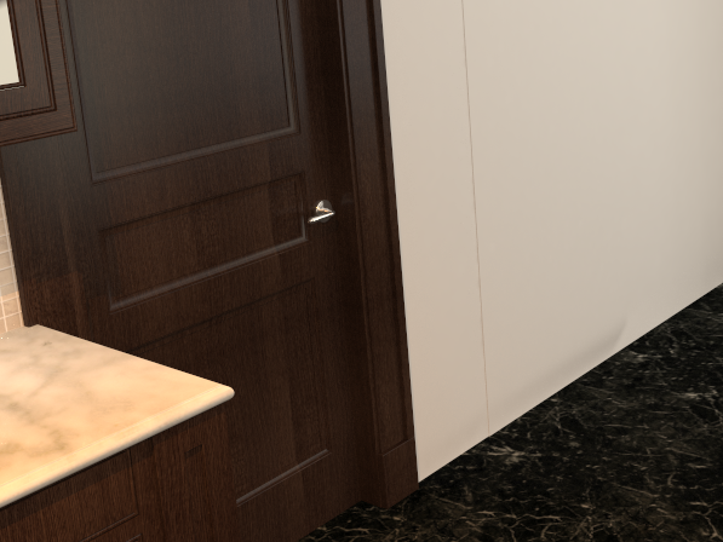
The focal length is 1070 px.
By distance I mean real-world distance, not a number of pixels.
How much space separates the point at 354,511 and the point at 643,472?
34.9 inches

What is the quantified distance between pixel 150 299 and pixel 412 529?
3.47ft

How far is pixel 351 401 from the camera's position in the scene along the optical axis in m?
3.19

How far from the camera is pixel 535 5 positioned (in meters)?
3.46

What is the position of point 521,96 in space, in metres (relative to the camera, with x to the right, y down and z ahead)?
(0.53, -0.58, 3.47)

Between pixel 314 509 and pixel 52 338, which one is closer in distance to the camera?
pixel 52 338

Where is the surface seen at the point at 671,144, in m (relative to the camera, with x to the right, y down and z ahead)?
(1.27, -0.52, 4.30)

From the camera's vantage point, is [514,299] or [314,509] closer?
[314,509]

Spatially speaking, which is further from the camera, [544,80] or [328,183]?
[544,80]

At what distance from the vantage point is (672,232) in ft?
14.5

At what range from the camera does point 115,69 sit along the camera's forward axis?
8.05 ft

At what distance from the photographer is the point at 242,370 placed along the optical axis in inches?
113

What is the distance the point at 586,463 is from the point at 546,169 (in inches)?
39.0

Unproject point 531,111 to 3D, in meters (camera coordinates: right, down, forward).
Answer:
(0.57, -0.53, 3.53)

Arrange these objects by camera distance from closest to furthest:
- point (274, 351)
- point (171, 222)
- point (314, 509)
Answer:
point (171, 222) → point (274, 351) → point (314, 509)

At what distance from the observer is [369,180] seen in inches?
118

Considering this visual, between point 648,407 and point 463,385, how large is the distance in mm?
714

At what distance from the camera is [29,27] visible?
73.1 inches

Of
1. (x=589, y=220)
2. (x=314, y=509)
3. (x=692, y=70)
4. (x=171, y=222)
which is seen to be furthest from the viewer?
(x=692, y=70)

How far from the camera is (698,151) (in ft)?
14.7

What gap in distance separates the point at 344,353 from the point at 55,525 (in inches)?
59.5

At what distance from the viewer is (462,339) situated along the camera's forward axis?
343 cm

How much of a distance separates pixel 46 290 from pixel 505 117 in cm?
168
